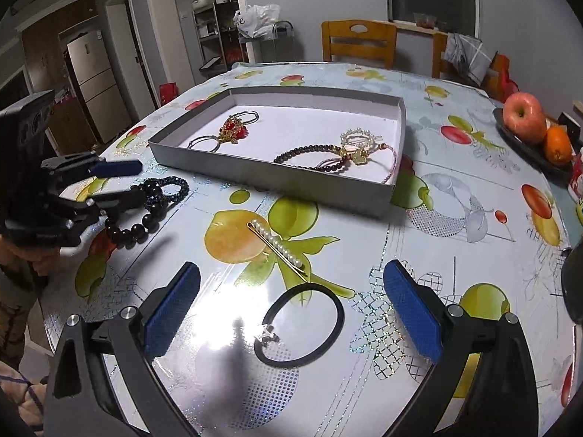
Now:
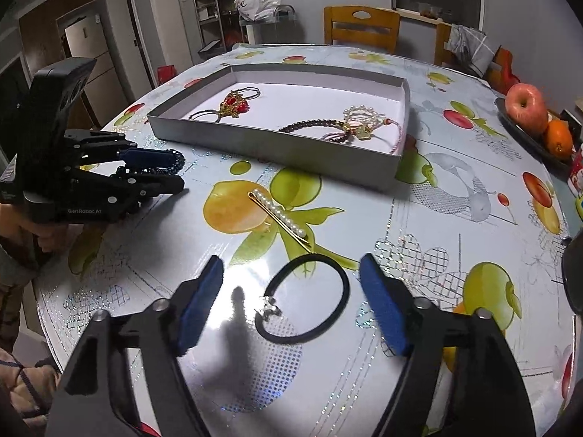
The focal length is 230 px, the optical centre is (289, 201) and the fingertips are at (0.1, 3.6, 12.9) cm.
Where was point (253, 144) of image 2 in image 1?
[251, 173]
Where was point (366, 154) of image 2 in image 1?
[361, 183]
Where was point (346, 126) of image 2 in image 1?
[342, 151]
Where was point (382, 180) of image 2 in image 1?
[378, 206]
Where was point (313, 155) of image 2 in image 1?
[310, 185]
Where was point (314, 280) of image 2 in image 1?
[310, 308]
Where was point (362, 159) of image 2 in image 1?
[357, 188]
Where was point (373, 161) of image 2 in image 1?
[367, 189]
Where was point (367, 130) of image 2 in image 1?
[363, 154]
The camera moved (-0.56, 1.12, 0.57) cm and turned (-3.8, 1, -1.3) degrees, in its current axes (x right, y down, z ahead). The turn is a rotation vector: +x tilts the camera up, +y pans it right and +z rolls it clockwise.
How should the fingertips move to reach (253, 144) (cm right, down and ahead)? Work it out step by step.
In image 1: (251, 173)
Lens distortion: too large to triangulate
Estimated depth ~ 19.3 cm
Right of the camera = (x - centre x) * depth / focal length = (253 - 289) * 19.3 / 230 = -3.0 cm
Down from the camera = (y - centre y) * depth / focal length = (144 - 201) * 19.3 / 230 = -4.8 cm
Offset = (right, down, depth) - fingertips = (-3.0, -4.8, 19.3) - (0.1, 3.6, 12.9) = (-3.1, -8.4, 6.4) cm
Between the fingers? no
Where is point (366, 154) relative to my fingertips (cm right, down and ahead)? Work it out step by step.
In image 1: (361, 183)
Lens distortion: too large to triangulate
Estimated depth ~ 15.0 cm
Right of the camera ~ 5.3 cm
Down from the camera ~ -3.3 cm
Offset = (right, down, depth) - fingertips = (5.3, -3.3, 15.0) - (0.1, 3.6, 12.9) = (5.2, -6.9, 2.1) cm
Between the fingers? no
